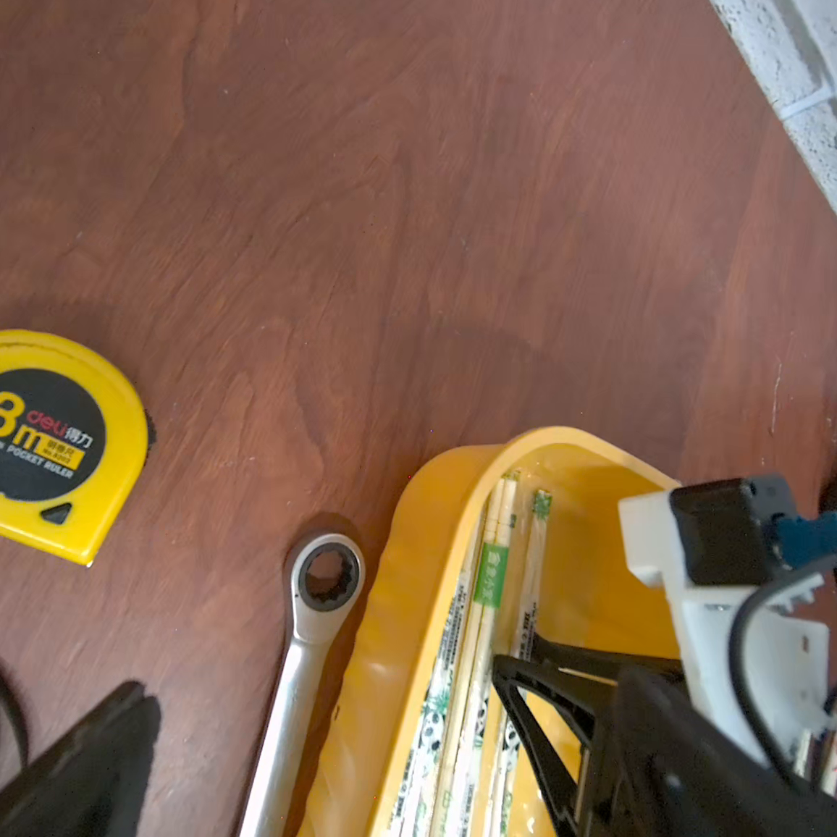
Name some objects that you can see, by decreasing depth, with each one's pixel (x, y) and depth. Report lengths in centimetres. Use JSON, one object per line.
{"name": "yellow plastic tray", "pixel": [590, 598], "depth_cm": 26.0}
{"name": "wrapped disposable chopsticks", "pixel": [505, 768], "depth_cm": 24.1}
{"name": "wrapped disposable chopsticks", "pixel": [459, 775], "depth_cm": 22.8}
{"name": "wrapped disposable chopsticks", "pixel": [415, 799], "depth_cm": 21.7}
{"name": "silver ratchet wrench", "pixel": [319, 609], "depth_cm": 19.4}

